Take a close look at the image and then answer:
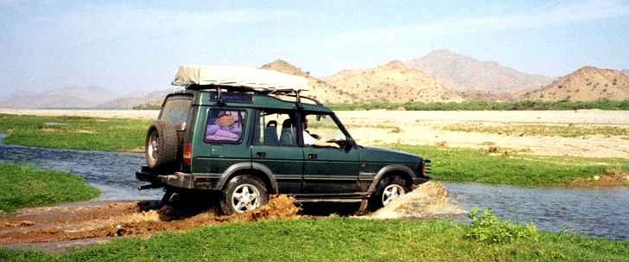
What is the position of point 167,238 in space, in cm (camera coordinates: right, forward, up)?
(-209, 923, -152)

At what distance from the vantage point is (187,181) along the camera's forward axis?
34.7ft

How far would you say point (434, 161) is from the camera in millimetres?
23359

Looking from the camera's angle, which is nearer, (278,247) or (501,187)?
(278,247)

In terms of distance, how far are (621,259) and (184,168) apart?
658 cm

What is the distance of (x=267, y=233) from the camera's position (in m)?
9.52

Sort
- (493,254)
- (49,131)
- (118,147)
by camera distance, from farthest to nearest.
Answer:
1. (49,131)
2. (118,147)
3. (493,254)

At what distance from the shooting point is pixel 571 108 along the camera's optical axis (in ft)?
230

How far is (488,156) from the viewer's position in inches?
1018

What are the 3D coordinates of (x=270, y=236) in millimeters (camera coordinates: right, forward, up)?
(-637, 9312, -1508)

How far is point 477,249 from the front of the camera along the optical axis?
8602 mm

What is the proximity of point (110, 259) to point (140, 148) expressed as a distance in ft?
81.4

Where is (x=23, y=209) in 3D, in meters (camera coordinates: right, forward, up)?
(-6.01, 13.45, -1.62)

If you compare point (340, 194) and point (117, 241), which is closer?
point (117, 241)

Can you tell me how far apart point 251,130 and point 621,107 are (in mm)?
64924

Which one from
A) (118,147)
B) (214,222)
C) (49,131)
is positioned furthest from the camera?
(49,131)

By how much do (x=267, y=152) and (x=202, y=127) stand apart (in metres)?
1.27

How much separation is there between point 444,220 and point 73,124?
172 ft

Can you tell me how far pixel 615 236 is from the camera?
1151 centimetres

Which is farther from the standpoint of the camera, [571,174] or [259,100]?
[571,174]

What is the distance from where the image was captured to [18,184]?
15.8 m

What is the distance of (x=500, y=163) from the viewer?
22453 mm

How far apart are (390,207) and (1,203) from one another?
26.5 ft
